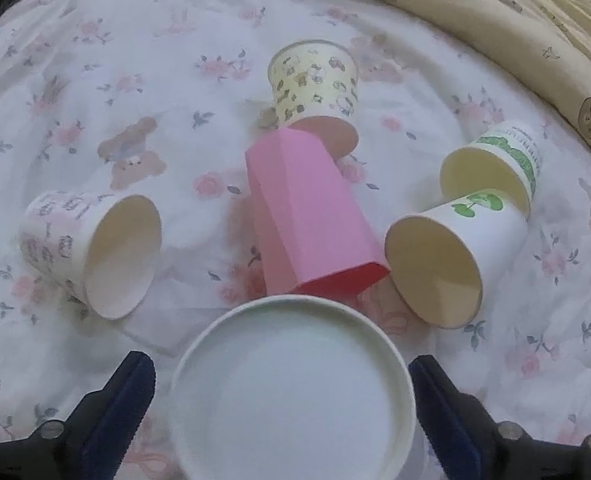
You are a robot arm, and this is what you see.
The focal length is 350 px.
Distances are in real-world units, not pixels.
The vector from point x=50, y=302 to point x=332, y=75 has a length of 24 cm.
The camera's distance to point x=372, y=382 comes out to 8 cm.
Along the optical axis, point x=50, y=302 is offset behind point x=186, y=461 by 13 cm.
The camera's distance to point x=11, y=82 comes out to 26 cm.
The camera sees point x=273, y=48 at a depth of 31 cm.
